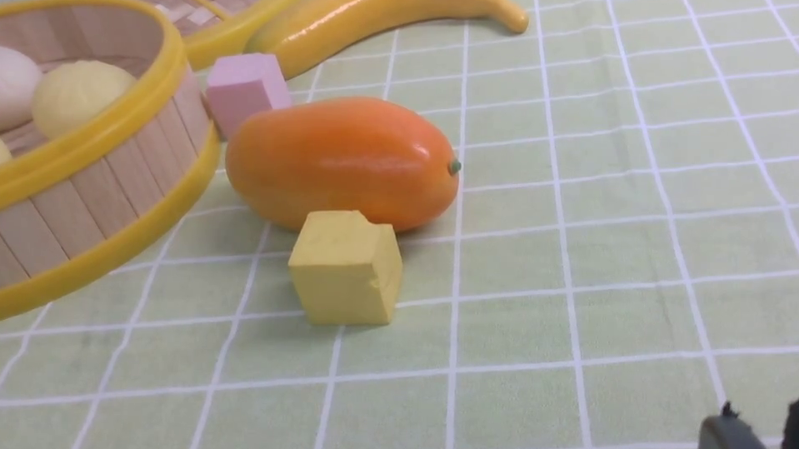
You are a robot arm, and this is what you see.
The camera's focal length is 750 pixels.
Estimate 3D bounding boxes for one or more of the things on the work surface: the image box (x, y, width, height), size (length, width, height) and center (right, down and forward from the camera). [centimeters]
- yellow block: [288, 211, 114, 114], [3.7, 3.3, 3.3], [-1.9, 2.0, 31.4] cm

